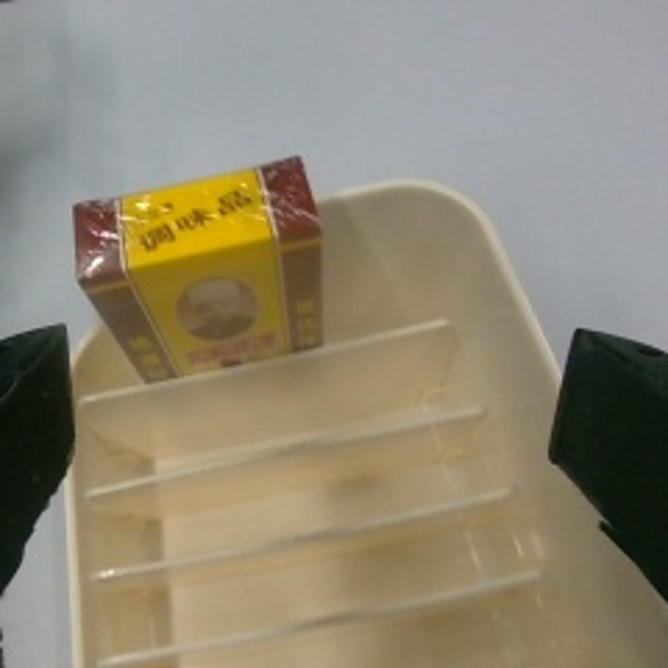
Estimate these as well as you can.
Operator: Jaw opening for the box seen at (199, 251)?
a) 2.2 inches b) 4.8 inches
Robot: a) 2.2 inches
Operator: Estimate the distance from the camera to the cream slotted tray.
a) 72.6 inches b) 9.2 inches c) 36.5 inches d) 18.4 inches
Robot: b) 9.2 inches
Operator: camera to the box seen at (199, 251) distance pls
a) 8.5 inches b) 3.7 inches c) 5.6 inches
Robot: c) 5.6 inches
